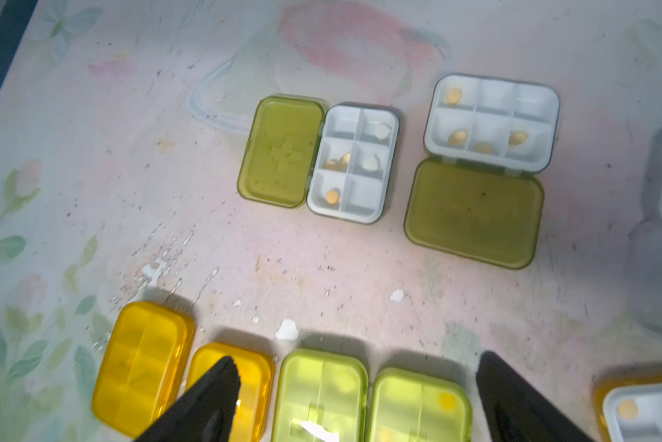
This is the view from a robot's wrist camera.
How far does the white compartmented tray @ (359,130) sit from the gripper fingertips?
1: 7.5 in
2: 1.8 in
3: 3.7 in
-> 1
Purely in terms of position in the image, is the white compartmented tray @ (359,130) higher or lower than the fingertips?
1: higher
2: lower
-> 1
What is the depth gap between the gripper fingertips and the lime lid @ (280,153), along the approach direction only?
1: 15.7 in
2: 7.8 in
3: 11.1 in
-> 2
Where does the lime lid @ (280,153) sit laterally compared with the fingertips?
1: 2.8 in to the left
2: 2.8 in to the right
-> 1
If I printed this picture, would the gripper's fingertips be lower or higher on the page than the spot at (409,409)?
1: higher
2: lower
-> 1
